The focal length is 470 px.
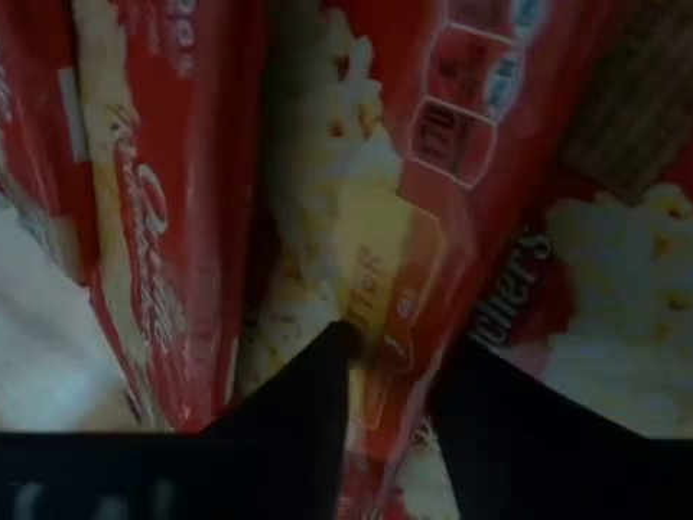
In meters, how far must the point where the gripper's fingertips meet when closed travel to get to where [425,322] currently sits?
0.022

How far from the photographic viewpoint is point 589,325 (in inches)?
3.59

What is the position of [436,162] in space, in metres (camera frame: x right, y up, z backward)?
(0.015, 0.016, -0.077)

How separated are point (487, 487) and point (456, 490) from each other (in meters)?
0.015

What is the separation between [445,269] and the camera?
8.3 centimetres

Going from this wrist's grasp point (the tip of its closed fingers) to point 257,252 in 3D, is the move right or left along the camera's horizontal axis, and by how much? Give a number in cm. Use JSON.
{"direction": "left", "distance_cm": 3.3}

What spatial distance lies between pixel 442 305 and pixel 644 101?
0.153 ft

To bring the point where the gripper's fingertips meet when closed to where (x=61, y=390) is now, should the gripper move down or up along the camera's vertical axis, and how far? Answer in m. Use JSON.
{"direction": "down", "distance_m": 0.067}

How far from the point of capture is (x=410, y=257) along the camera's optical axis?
0.284ft

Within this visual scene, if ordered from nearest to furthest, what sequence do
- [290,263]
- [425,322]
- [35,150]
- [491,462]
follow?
[491,462] < [425,322] < [290,263] < [35,150]

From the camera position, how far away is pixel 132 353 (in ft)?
0.510

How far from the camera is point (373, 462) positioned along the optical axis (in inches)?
4.35

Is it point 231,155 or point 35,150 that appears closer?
point 231,155

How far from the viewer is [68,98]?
12.6 centimetres

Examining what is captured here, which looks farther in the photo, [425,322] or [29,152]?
[29,152]

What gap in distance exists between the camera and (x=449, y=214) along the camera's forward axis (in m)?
0.079

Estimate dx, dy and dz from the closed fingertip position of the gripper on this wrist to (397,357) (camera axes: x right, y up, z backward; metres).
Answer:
(-0.001, 0.000, 0.014)

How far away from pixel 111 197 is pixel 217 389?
0.061 metres

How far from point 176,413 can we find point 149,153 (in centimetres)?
7.9

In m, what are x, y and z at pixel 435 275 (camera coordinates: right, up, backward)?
(0.016, -0.003, -0.084)

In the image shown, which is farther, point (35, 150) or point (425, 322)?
point (35, 150)

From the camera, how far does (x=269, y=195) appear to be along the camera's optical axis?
0.107 m

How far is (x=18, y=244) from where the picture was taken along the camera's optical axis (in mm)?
242

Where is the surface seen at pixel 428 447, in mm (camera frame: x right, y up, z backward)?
(20, -46, -113)

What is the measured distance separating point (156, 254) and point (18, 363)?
29.7 cm

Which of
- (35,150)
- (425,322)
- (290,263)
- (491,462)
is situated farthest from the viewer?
(35,150)
